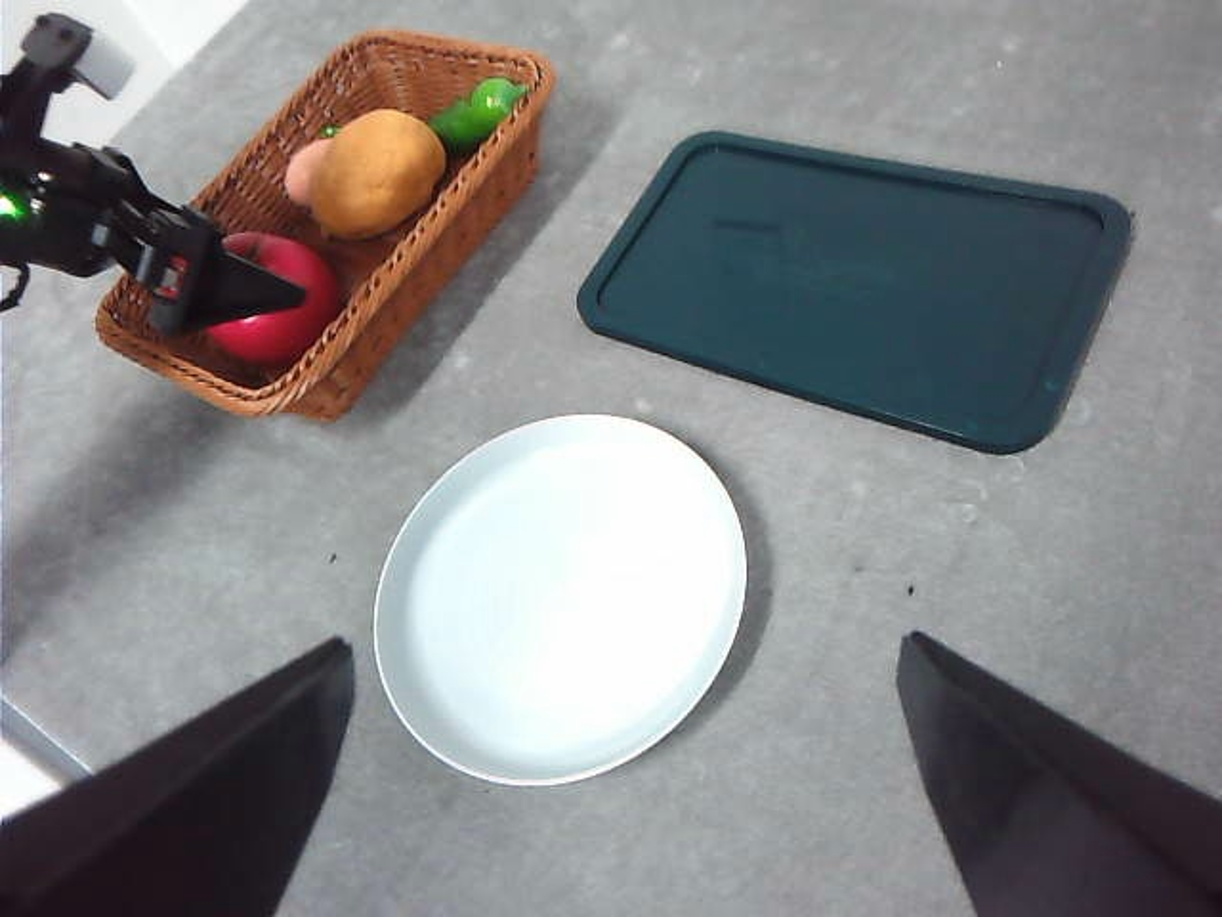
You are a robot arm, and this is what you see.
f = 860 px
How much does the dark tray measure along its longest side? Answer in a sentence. I'd say 263 millimeters.
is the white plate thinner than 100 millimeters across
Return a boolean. false
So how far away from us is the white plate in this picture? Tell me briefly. Estimated at 421 millimeters.
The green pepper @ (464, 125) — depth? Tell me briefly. About 550 millimeters.
